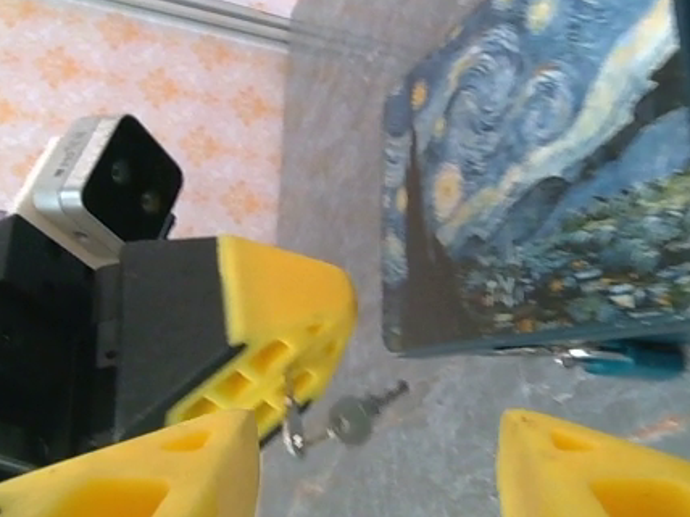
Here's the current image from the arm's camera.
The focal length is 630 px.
Distance from the spot at column 55, row 277 to the spot at column 176, row 353 in centimetres? A rough figure will do. Don't use digits.
five centimetres
Depth to the spot at column 257, row 99, please. Use centimetres. A rough figure will do. Don't use digits.
eighty-eight centimetres
Which is the more faraway one, the spot at column 189, row 174 or the spot at column 176, row 353?
the spot at column 189, row 174
